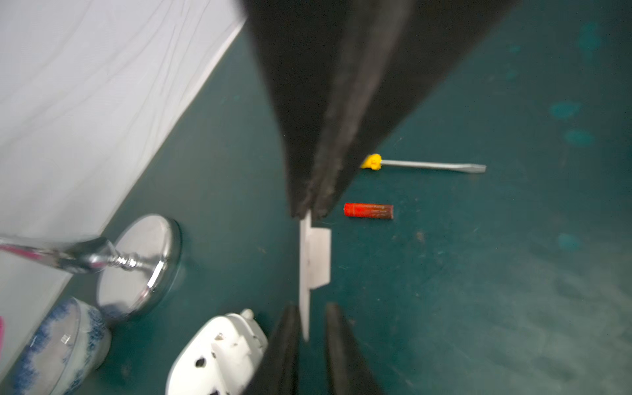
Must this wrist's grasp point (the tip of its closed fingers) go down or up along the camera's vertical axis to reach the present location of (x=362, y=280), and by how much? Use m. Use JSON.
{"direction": "down", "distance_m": 0.026}

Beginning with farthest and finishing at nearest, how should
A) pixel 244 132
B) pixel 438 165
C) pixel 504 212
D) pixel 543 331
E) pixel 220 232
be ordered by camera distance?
pixel 244 132 → pixel 220 232 → pixel 438 165 → pixel 504 212 → pixel 543 331

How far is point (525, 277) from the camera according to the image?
0.521 feet

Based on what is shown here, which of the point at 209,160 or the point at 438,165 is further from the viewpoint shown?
the point at 209,160

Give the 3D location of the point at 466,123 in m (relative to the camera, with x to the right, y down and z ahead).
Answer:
(0.154, -0.064, 0.221)

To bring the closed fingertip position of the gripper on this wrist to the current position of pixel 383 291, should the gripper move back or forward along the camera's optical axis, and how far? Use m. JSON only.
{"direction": "forward", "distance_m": 0.097}

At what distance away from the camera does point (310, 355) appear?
19.7 centimetres

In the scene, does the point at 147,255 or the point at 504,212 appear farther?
the point at 147,255

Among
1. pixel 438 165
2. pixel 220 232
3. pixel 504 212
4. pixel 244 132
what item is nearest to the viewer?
pixel 504 212

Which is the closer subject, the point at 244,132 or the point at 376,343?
the point at 376,343

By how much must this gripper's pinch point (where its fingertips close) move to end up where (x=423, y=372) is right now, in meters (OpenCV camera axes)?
(0.080, 0.073, 0.066)

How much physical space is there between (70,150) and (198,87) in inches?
10.72

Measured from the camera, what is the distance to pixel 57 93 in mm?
369

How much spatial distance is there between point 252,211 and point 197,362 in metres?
0.16

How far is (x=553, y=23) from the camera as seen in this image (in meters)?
0.23

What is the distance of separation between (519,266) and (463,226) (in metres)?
0.04

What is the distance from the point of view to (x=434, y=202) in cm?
20.4

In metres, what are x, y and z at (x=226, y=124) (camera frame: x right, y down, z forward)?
(-0.162, -0.118, 0.411)

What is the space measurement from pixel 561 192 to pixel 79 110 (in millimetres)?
663

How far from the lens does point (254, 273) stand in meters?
0.25

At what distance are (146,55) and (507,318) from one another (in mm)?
662

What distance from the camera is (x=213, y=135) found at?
1.356 ft

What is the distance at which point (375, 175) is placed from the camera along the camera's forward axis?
0.788 ft

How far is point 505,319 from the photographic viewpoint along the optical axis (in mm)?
155

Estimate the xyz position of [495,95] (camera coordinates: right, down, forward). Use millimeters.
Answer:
(182, -90, 221)

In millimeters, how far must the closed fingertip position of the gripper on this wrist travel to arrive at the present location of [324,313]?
124

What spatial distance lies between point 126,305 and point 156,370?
0.295ft
